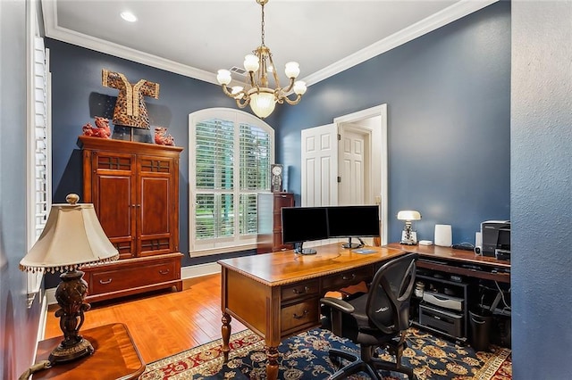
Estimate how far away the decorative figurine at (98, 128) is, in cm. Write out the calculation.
Edges: (82, 128), (110, 128)
Real size ≈ 34.8 cm
Size in pixels = 110 - 82 = 28 px
Focal length ≈ 280 px
Distance from the camera = focal length × real size / size in pixels = 280 × 34.8 / 28 = 348.0 cm
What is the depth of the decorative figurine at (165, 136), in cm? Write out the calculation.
Edges: (153, 138), (173, 138)
Real size ≈ 28.2 cm
Size in pixels = 173 - 153 = 20 px
Distance from the camera = focal length × real size / size in pixels = 280 × 28.2 / 20 = 394.8 cm
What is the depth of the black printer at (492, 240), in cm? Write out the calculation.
Edges: (493, 220), (493, 256)
Real size ≈ 32.9 cm
Size in pixels = 256 - 220 = 36 px
Distance from the camera = focal length × real size / size in pixels = 280 × 32.9 / 36 = 255.9 cm
